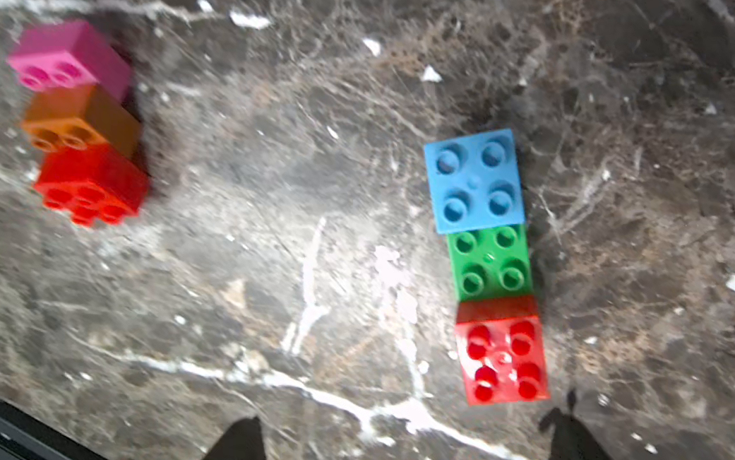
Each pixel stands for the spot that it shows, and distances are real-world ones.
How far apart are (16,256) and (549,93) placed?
289 mm

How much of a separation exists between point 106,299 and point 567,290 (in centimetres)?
23.6

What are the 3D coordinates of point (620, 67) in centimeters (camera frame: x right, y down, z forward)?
(10.3, -6.1, 18.0)

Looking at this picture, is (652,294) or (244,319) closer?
(652,294)

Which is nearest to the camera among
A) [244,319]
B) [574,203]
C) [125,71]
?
[574,203]

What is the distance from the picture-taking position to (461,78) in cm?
19.6

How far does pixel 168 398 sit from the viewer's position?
277 mm

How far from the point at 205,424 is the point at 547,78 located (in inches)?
9.43

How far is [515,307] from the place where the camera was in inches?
7.36

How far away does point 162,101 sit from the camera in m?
0.232

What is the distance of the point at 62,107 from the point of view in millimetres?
207

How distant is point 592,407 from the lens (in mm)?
221

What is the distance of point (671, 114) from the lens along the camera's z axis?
18.0 cm

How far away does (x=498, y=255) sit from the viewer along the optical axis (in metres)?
0.193

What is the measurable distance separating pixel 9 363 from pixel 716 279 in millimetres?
371

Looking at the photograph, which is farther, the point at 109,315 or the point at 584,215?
the point at 109,315

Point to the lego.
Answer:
[490, 263]

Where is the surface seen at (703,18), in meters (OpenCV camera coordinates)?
(0.130, -0.076, 0.168)
